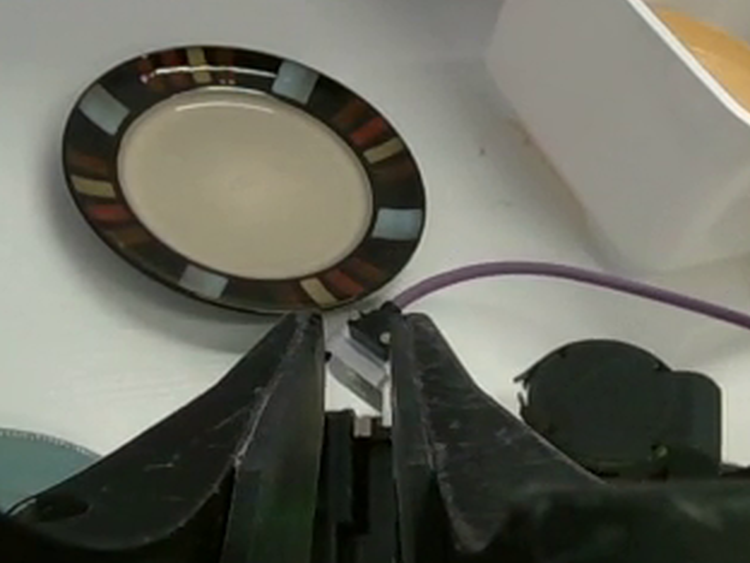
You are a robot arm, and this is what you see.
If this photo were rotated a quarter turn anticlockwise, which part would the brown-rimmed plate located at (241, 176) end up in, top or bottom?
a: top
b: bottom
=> b
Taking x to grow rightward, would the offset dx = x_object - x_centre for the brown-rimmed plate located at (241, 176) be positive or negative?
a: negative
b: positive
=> a
